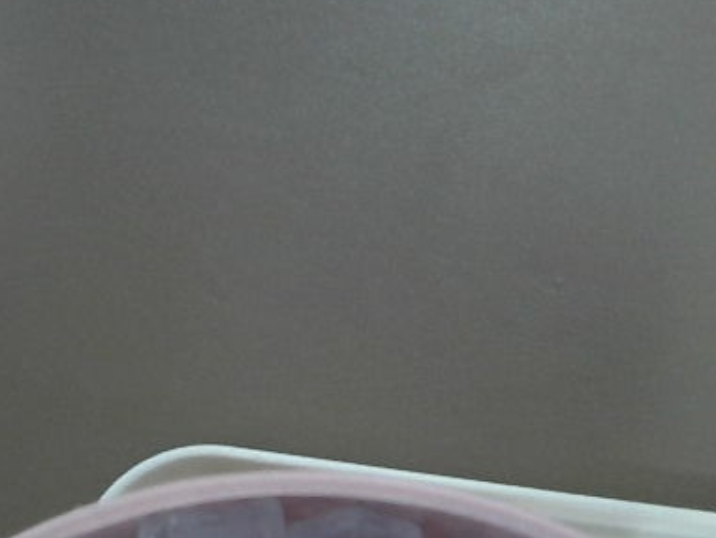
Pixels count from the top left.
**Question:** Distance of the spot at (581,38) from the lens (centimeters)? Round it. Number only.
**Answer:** 25

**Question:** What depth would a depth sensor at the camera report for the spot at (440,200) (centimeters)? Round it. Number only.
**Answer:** 24

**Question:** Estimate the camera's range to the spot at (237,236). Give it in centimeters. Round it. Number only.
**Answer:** 24

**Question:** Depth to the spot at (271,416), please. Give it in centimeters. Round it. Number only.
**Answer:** 23

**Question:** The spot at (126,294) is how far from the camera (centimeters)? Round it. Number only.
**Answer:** 23

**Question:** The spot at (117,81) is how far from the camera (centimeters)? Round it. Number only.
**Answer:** 24

